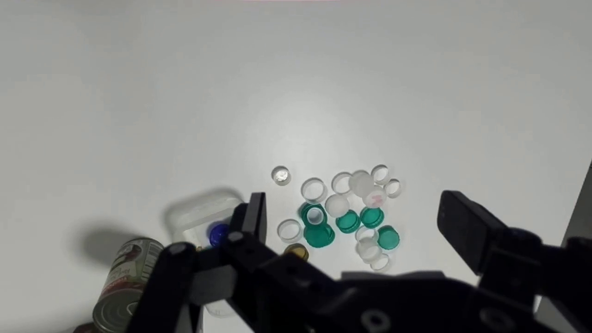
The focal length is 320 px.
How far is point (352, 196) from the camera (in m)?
0.530
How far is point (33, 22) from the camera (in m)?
0.345
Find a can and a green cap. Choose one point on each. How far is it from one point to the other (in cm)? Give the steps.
Can: at (136, 255), depth ≈ 43.1 cm
Green cap: at (373, 214), depth ≈ 55.2 cm
Gap across the image ≈ 35.5 cm
Depth gap = 55.2 - 43.1 = 12.1 cm
Straight-line distance = √(gap across the image² + depth gap²) = √(35.5² + 12.1²) = 37.5 cm
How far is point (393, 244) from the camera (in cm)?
57.2
